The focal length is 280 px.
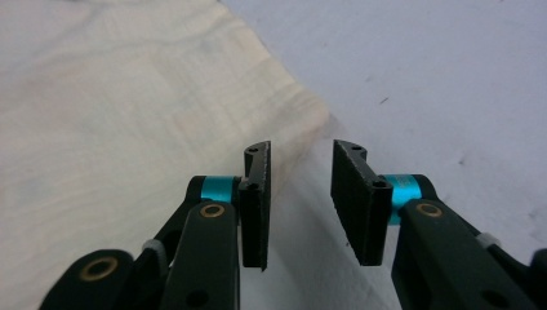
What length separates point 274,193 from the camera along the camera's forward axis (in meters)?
0.123

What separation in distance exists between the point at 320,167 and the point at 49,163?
0.502 feet

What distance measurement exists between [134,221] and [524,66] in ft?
0.632

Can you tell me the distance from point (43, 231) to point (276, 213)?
0.393 feet

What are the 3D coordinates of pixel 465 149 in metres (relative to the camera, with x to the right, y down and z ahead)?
(0.080, -0.002, 0.115)

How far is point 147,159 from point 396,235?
0.121 m

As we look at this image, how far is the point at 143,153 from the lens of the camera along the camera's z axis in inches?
5.83

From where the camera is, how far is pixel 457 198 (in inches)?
4.23

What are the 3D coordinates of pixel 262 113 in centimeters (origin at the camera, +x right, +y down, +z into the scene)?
(-0.5, -2.0, 13.4)

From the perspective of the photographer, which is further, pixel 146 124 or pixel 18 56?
pixel 18 56

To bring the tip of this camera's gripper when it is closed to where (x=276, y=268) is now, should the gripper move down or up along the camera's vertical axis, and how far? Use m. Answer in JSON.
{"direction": "down", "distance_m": 0.038}

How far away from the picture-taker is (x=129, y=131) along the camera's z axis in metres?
0.157

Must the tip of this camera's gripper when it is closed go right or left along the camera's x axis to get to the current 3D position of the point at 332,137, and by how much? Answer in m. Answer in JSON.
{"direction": "right", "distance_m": 0.018}

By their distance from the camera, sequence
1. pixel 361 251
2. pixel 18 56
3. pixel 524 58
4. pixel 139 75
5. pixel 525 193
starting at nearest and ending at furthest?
1. pixel 361 251
2. pixel 525 193
3. pixel 524 58
4. pixel 139 75
5. pixel 18 56

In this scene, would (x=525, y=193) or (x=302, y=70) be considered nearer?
(x=525, y=193)

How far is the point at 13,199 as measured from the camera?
0.503 feet

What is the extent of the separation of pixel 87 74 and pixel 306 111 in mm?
154

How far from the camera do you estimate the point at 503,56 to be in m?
0.130

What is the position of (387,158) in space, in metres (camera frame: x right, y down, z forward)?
(0.049, 0.002, 0.120)

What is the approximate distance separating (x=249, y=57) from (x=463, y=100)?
11.1cm

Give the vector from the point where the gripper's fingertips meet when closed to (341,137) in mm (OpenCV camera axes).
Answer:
(22, -14, 16)

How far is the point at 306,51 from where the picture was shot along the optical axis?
15.6cm

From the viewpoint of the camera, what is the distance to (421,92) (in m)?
0.131

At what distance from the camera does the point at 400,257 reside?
0.230 feet

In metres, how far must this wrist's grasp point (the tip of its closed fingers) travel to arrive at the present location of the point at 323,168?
0.017

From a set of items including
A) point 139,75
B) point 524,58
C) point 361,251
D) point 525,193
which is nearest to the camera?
point 361,251
